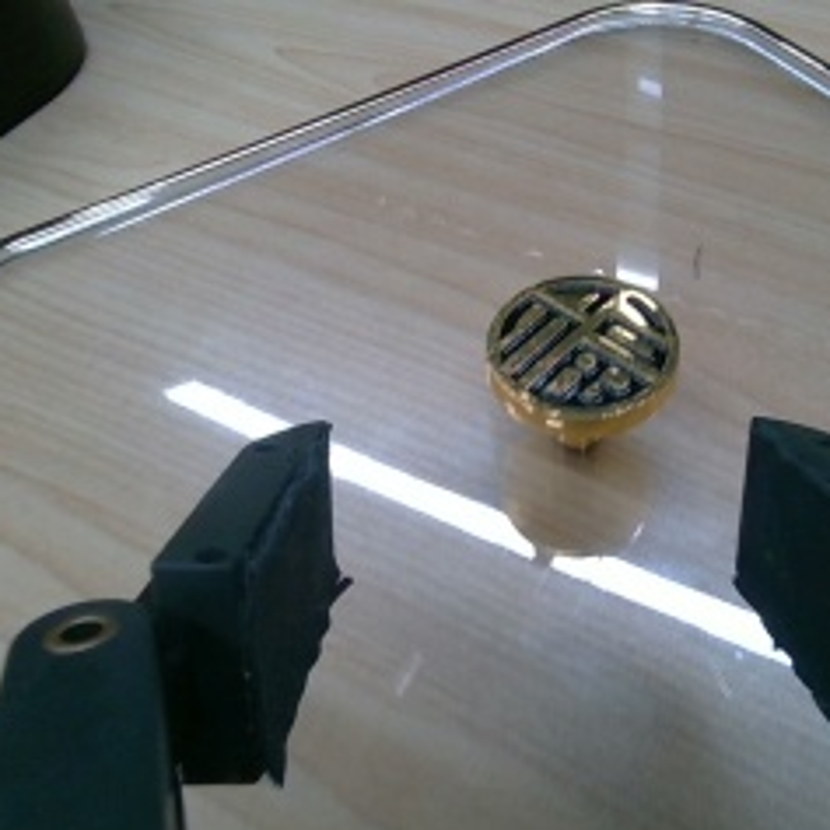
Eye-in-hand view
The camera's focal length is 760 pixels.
(1) For a 6 cm opening, is the round gold knob narrow enough?
Solution: Yes.
(2) what depth is the round gold knob at
Report lengths in cm. Digits only.
Solution: 13.0
